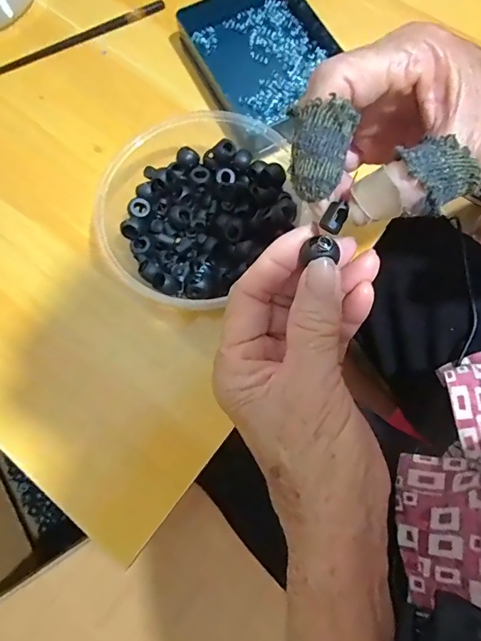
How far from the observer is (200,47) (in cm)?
38.7

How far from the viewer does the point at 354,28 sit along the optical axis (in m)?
0.39

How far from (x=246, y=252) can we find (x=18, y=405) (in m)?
0.19

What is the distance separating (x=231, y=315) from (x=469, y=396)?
23.6 cm

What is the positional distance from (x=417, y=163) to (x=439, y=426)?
0.34 m

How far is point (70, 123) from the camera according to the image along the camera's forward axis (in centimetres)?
38.9

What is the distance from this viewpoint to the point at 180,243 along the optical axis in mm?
329

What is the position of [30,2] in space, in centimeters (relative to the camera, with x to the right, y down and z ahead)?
(-20.3, -31.1, 42.6)

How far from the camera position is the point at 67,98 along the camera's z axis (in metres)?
0.39

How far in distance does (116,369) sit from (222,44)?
0.30 meters

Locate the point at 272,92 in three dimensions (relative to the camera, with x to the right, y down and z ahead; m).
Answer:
(0.028, -0.196, 0.368)

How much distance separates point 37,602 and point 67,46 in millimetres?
784

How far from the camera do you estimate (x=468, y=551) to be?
11.65 inches

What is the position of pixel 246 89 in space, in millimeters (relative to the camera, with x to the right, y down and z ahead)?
(6, -201, 373)

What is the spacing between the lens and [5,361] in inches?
13.54

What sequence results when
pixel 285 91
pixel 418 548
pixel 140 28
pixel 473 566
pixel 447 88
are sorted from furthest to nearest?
pixel 140 28 → pixel 285 91 → pixel 418 548 → pixel 473 566 → pixel 447 88

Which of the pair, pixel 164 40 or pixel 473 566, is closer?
pixel 473 566

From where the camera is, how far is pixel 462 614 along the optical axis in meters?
0.21

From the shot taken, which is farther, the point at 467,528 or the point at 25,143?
the point at 25,143

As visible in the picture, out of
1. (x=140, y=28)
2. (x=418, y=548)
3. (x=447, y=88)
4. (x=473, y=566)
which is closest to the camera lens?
(x=447, y=88)

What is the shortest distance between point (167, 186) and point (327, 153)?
0.604 ft

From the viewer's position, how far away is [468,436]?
0.33 m
